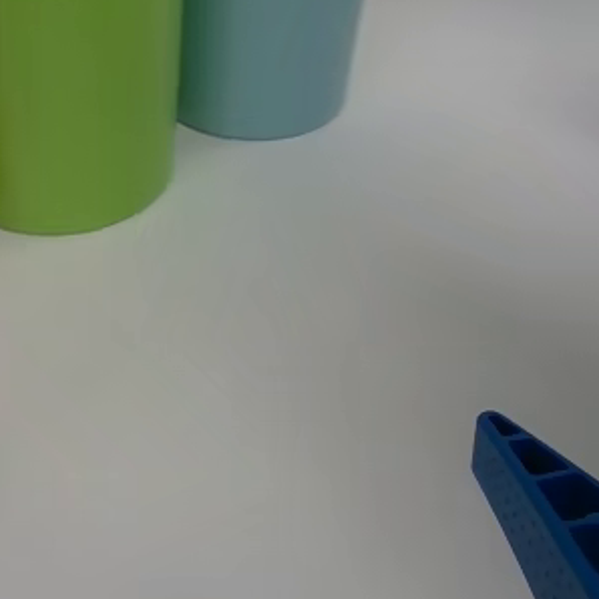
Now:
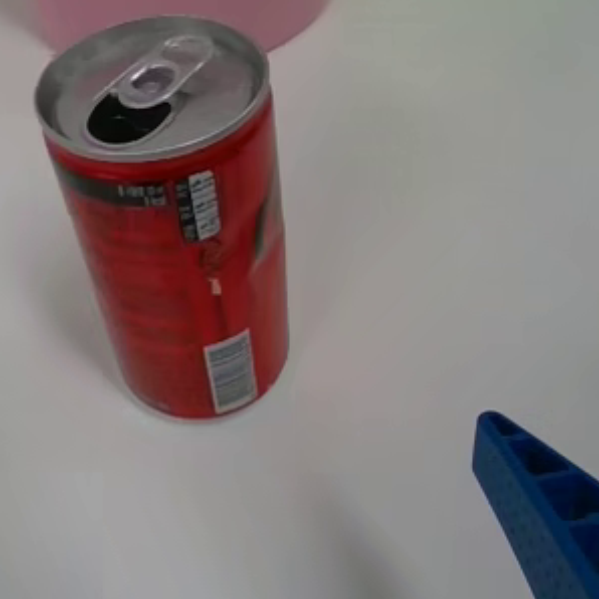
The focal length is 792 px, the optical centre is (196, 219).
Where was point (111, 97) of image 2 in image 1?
out of view
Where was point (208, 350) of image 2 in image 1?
out of view
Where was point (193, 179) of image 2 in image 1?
out of view
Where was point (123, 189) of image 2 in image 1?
out of view
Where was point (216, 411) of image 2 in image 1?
out of view
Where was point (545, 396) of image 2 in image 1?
out of view
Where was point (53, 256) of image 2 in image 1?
out of view
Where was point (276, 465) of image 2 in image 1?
out of view
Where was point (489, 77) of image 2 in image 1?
[37, 392]
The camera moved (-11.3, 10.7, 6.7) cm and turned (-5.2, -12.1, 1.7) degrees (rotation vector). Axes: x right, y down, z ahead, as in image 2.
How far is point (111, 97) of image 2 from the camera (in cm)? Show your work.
Same point in image 1: out of view, so can't triangulate
Depth by eye ≈ 17.3 cm
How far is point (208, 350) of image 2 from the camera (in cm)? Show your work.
Same point in image 1: out of view, so can't triangulate
Depth by eye ≈ 19.9 cm
